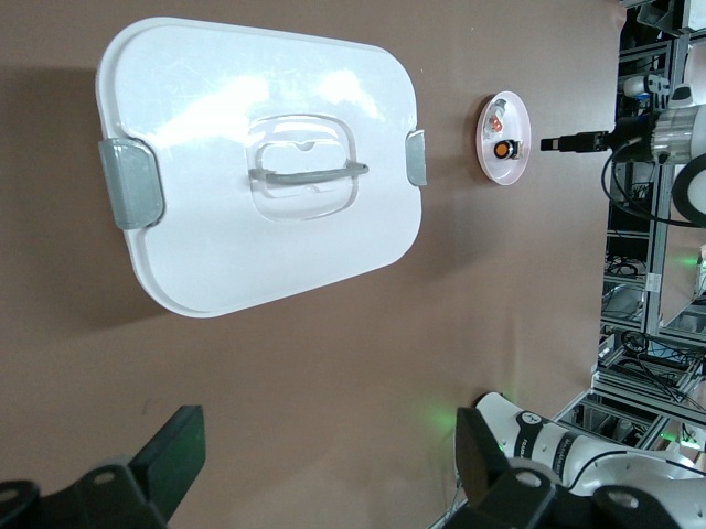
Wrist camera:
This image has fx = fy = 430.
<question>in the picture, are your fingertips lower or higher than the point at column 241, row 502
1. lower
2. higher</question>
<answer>2</answer>
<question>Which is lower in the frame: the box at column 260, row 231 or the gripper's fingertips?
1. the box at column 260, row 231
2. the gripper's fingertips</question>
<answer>2</answer>
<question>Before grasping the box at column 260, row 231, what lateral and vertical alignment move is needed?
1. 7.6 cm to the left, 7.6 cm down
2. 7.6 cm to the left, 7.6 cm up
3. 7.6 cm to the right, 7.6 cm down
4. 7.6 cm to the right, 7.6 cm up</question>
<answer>2</answer>
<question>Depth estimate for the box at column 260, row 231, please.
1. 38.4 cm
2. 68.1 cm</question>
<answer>1</answer>
